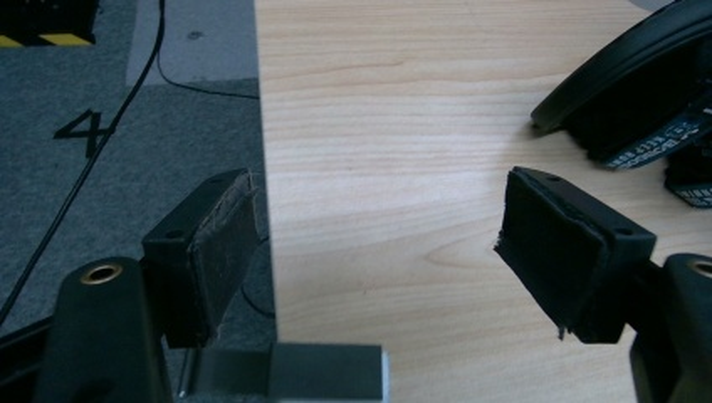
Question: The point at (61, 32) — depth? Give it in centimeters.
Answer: 106.5

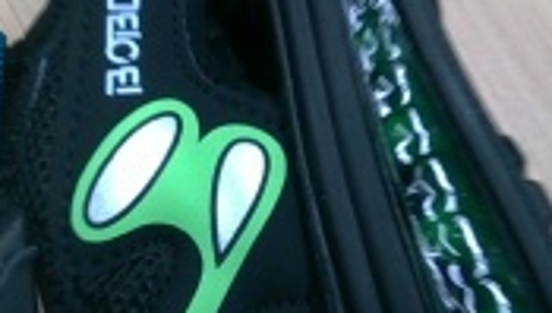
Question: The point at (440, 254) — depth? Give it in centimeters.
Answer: 8.7

